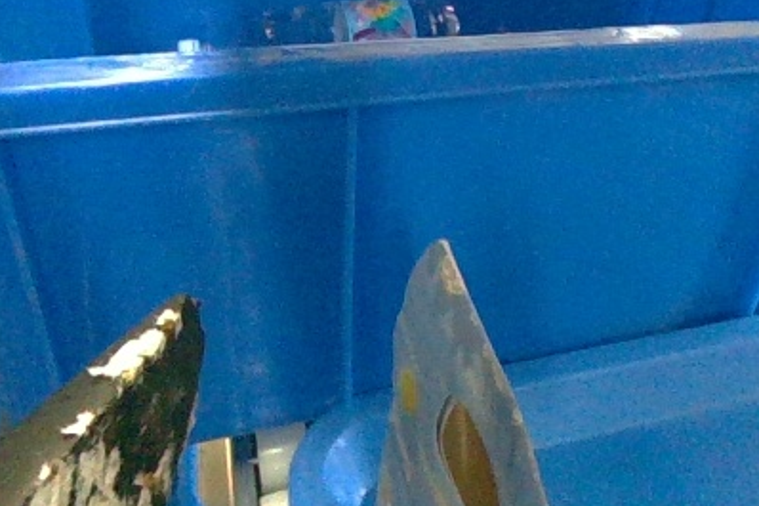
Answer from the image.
[INFO] fingertip distance (the large blue bin at (717, 100)): 0.214 meters
